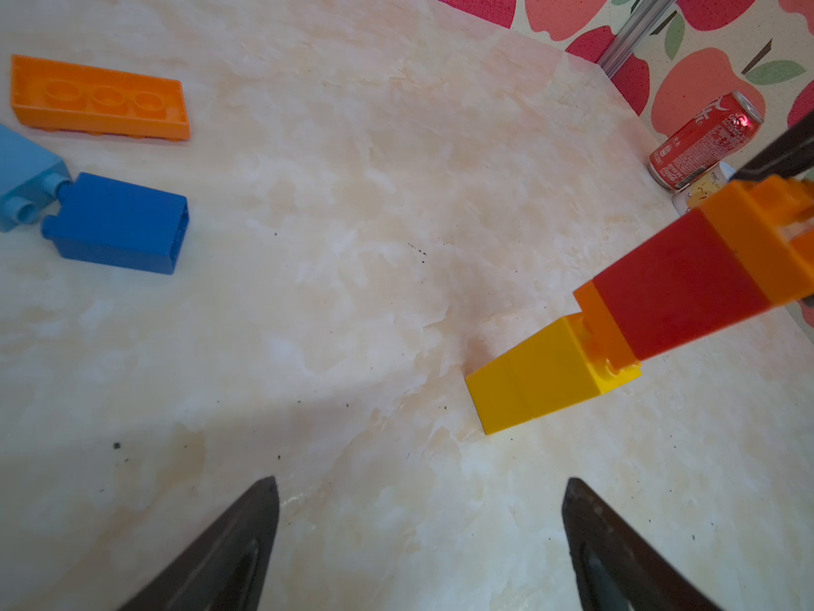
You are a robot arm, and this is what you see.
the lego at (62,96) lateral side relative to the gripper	left
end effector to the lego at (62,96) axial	12.3 centimeters
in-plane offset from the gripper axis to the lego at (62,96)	17.0 centimeters to the left, 9.5 centimeters up
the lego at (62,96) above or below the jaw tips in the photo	above
